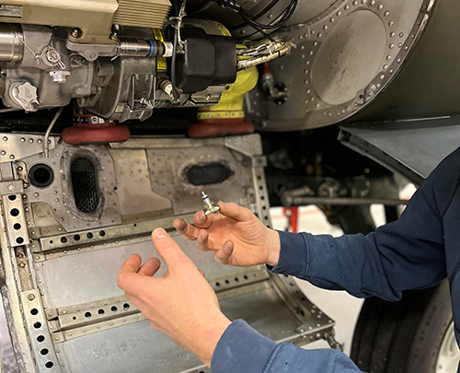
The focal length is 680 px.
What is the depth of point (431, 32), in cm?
148.5
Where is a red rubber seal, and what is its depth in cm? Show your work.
Position in the image: (96, 134)
Endpoints: (63, 134), (129, 133)
Apparent size = √((129 − 63)² + (134 − 133)²) = 66 px
Real size ≈ 15.0 cm
Depth = focal length × real size ÷ apparent size = 680 × 15.0 ÷ 66 = 154.5 cm
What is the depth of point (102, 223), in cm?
162.1
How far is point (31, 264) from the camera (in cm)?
152.9
